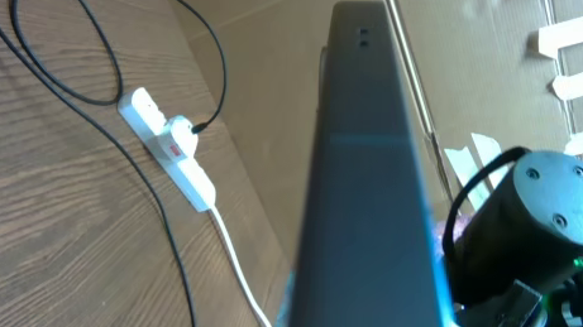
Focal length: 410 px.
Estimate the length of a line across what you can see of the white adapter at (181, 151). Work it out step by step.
Actual size ~ 20.4 cm
Endpoints: (133, 91), (216, 195)
Size in the image = sqrt((216 - 133)**2 + (195 - 91)**2) = 133 px
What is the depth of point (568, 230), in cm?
17.7
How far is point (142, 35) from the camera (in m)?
0.693
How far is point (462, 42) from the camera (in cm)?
88.7
